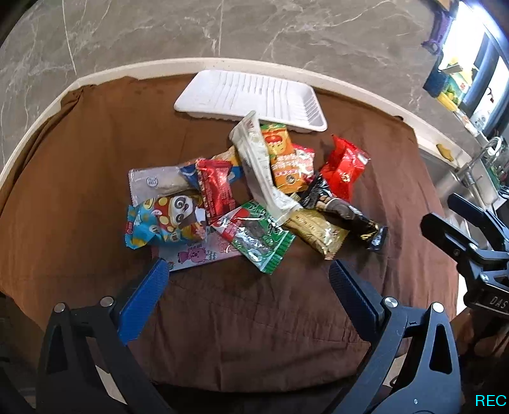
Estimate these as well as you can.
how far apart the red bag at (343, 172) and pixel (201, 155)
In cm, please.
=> Best guess: 22.0 cm.
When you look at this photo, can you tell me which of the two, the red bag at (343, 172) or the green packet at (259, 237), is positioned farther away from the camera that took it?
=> Farther: the red bag
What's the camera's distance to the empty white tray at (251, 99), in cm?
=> It's 40.1 cm away.
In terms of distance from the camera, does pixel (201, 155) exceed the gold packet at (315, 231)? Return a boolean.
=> True
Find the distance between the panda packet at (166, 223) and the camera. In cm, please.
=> The camera is 20.5 cm from the panda packet at (166, 223).
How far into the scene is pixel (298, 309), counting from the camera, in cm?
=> Looks like 20.2 cm.
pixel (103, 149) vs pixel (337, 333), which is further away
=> Pixel (103, 149) is the farther one.
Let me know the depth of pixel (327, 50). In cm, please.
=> I'd estimate 35.3 cm.
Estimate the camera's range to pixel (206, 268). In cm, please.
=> 21.7 cm, roughly.
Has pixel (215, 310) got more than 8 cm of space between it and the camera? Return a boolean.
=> True
